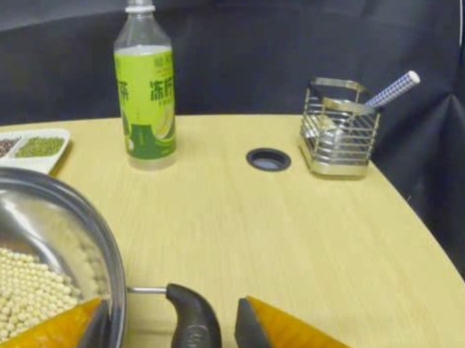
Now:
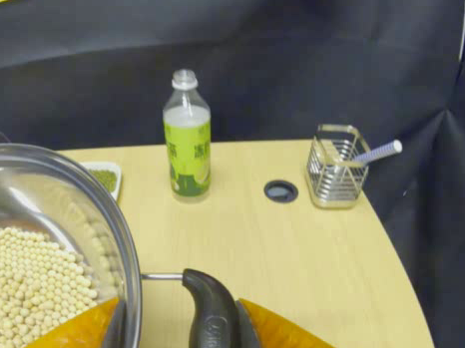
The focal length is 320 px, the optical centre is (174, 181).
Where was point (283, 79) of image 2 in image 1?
[269, 53]
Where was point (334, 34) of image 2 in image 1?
[323, 6]
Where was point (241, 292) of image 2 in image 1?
[209, 276]
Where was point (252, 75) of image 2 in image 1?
[234, 48]
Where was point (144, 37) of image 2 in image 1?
[116, 5]
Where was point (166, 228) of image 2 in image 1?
[112, 195]
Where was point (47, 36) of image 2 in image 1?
[17, 7]
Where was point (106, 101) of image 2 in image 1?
[72, 76]
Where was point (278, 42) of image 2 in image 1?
[262, 12]
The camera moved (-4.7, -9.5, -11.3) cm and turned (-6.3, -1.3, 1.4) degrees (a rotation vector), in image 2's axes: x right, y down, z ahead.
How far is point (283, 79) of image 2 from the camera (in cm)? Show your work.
Match in image 1: (269, 53)
Lens distortion: too large to triangulate
Depth ~ 63.4 cm
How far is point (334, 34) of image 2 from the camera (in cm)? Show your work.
Match in image 1: (323, 6)
Lens distortion: too large to triangulate
Depth ~ 55.2 cm
